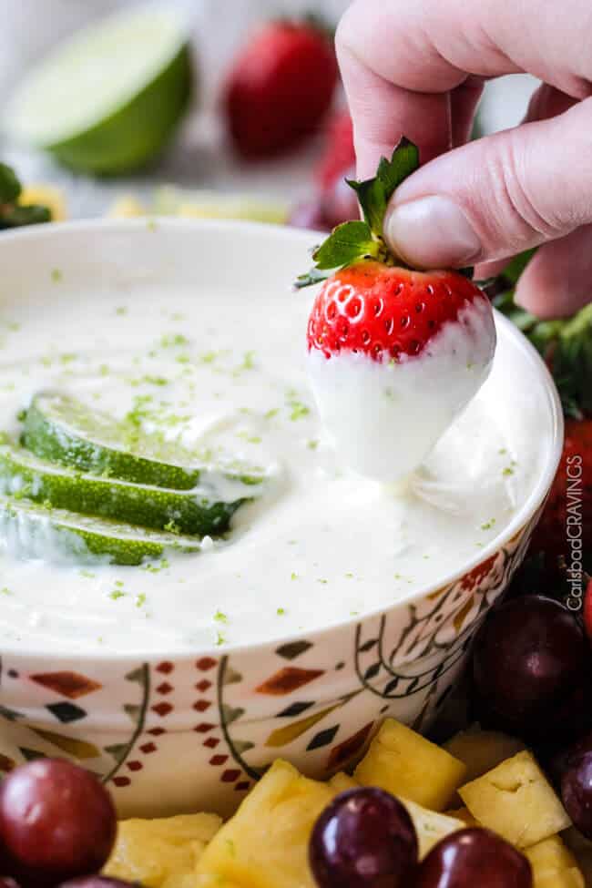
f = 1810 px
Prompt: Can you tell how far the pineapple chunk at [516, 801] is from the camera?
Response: Roughly 27.9 cm

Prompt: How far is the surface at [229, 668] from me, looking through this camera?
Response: Roughly 26.2 cm

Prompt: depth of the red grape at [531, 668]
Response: Roughly 29.3 cm

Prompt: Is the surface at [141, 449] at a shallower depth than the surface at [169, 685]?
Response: No

